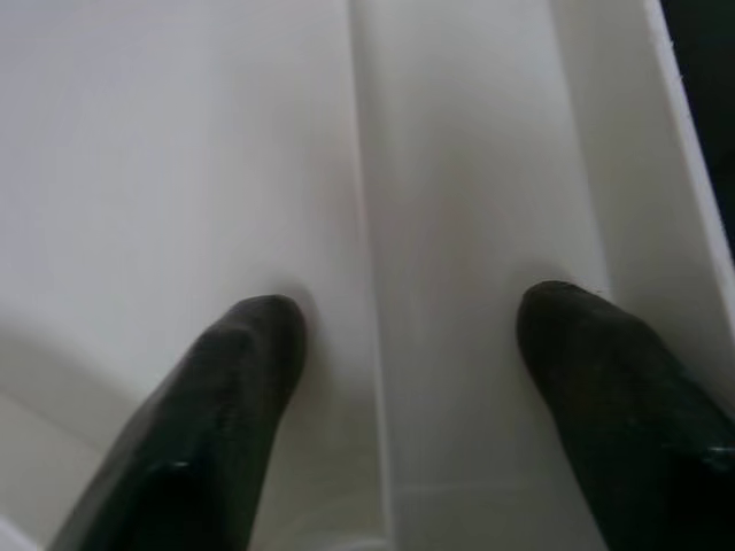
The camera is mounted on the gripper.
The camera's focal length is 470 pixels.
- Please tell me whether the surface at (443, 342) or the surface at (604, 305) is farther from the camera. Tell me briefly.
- I think the surface at (443, 342).
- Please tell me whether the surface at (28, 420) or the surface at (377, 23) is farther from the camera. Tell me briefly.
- I think the surface at (377, 23).
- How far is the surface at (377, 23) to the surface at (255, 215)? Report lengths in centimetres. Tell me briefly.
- Estimated: 6.2 cm.
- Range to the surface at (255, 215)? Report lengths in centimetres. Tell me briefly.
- Roughly 11.3 cm.
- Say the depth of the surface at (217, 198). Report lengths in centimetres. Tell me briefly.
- It's roughly 11.5 cm from the lens.
